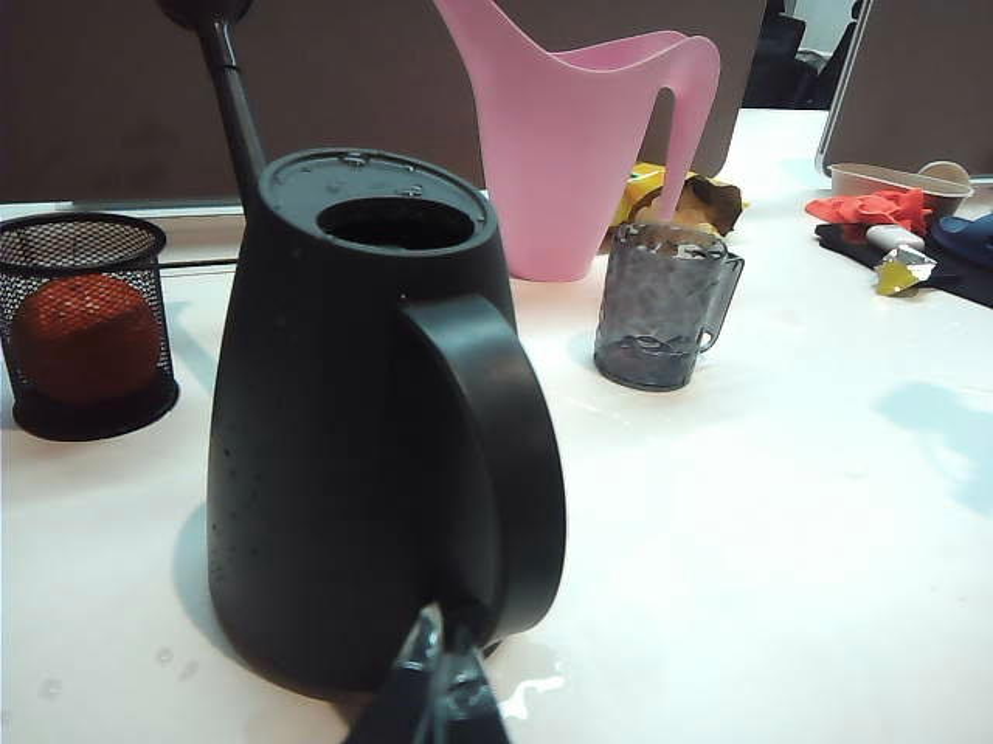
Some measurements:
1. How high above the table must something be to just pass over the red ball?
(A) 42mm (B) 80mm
B
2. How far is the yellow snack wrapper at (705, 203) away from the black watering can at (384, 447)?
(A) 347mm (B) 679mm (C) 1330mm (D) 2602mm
B
